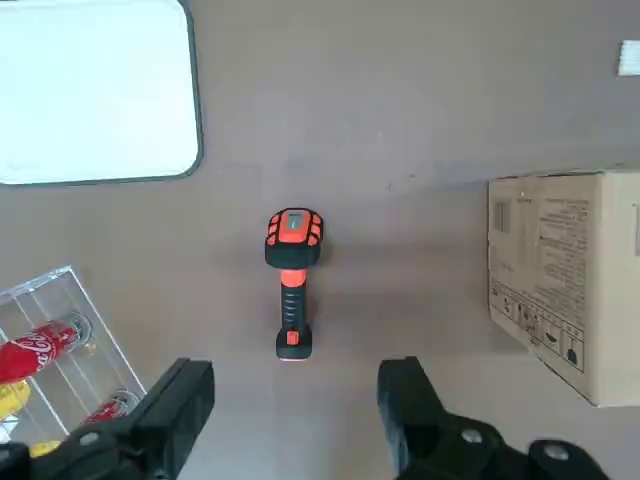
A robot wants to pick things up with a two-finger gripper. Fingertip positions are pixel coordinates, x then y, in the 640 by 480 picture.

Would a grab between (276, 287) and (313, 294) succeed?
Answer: Yes

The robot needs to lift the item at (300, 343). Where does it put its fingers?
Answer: [[274, 284], [313, 286]]

